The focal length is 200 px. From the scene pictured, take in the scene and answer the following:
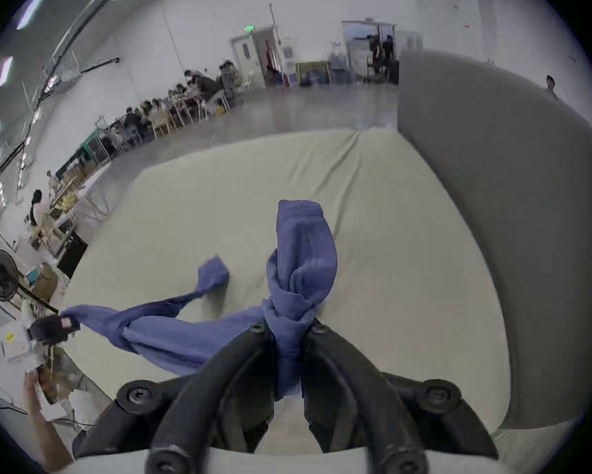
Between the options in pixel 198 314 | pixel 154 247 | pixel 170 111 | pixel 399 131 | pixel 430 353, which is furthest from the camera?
pixel 170 111

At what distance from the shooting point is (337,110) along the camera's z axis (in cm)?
280.0

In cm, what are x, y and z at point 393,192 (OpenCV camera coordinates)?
(35.9, -16.0, 65.2)

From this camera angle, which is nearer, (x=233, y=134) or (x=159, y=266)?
(x=159, y=266)

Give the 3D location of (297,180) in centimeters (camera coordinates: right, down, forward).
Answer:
(0.8, -22.8, 77.1)

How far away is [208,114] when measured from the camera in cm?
389.0

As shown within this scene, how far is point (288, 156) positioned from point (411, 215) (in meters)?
0.629

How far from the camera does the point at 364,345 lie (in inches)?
15.16

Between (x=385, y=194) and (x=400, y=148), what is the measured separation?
403mm

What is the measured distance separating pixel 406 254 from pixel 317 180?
1.426ft

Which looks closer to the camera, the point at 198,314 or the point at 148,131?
the point at 198,314

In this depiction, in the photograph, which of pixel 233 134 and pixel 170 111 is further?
pixel 170 111

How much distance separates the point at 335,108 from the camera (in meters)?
2.875

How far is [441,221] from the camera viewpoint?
1.778ft

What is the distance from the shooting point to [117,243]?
2.459 ft

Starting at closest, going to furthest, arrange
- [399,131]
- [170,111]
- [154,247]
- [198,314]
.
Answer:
1. [198,314]
2. [154,247]
3. [399,131]
4. [170,111]

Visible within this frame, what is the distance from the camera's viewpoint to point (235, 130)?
2.842 meters

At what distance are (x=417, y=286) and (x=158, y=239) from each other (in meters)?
0.939

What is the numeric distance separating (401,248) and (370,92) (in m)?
4.887

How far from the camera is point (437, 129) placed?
0.585 meters

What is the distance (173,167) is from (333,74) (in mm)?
5535

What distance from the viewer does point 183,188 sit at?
918 mm

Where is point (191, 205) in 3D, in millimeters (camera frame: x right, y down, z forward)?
(-475, -141, 799)
